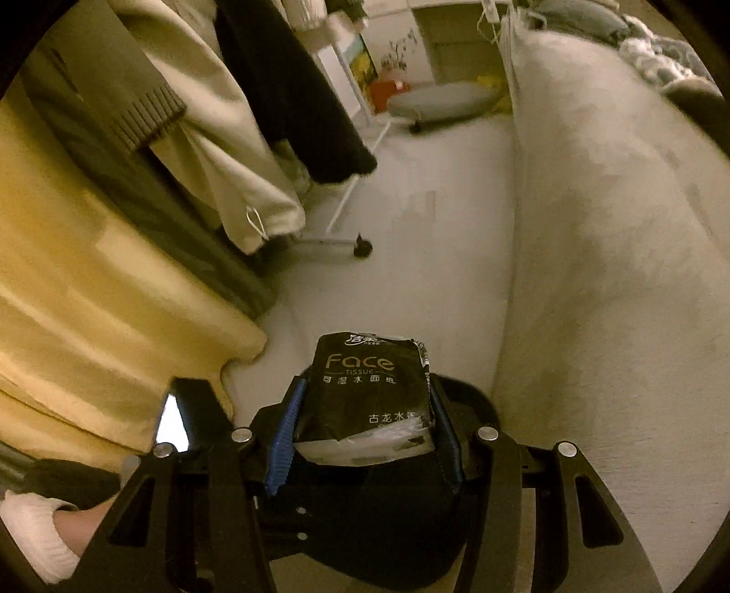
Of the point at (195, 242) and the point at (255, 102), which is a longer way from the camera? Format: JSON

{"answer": "point at (195, 242)"}

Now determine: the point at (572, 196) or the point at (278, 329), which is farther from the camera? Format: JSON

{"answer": "point at (278, 329)"}

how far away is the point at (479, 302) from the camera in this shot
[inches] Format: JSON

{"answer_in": 21.5}

